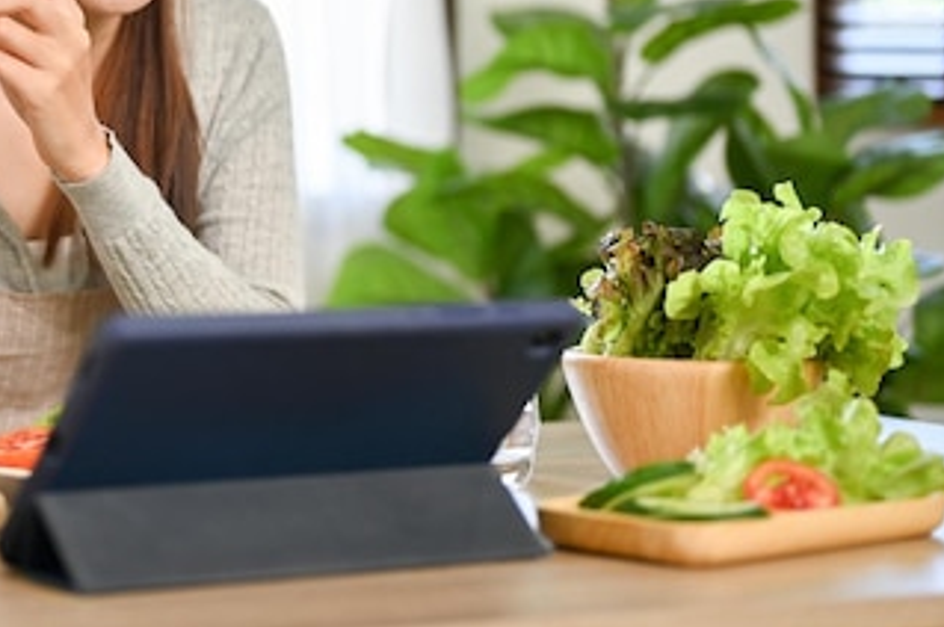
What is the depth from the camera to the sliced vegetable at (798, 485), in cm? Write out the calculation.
Edge pixels: (742, 489), (837, 485)
Actual size across the line of sight: about 5.7 cm
Apparent size = sqrt((837 - 742)^2 + (489 - 485)^2) = 95 px
Focal length: about 2480 px
Distance = focal length * actual size / apparent size = 2480 * 5.7 / 95 = 148.8 cm
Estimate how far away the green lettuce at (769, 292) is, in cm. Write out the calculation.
Edge pixels: (581, 277), (902, 362)
Actual size across the line of sight: about 22.0 cm
Apparent size = sqrt((902 - 581)^2 + (362 - 277)^2) = 332 px
Distance = focal length * actual size / apparent size = 2480 * 22.0 / 332 = 164.3 cm
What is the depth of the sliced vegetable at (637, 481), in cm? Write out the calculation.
Edge pixels: (582, 507), (690, 461)
Actual size across the line of sight: about 7.0 cm
Apparent size = sqrt((690 - 582)^2 + (507 - 461)^2) = 117 px
Distance = focal length * actual size / apparent size = 2480 * 7.0 / 117 = 148.4 cm
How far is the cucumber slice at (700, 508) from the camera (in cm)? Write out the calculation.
Edge pixels: (617, 507), (766, 515)
Actual size across the line of sight: about 8.6 cm
Apparent size = sqrt((766 - 617)^2 + (515 - 507)^2) = 149 px
Distance = focal length * actual size / apparent size = 2480 * 8.6 / 149 = 143.1 cm
